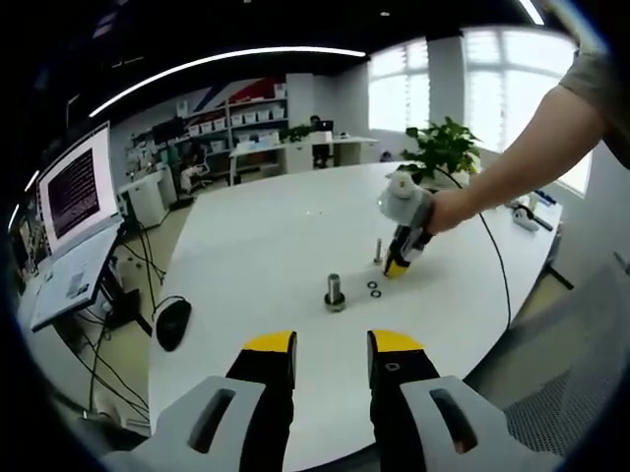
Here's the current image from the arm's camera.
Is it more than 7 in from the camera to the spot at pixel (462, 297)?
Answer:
Yep
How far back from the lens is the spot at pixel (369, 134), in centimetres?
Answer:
408.0 cm, roughly.
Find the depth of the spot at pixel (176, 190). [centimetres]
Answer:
Roughly 314.3 cm.
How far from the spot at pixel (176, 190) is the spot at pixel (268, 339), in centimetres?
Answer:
That's roughly 432.3 cm.
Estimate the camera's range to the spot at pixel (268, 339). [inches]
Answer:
Roughly 3.7 in from the viewpoint.
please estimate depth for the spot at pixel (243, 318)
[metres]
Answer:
About 0.325 m.
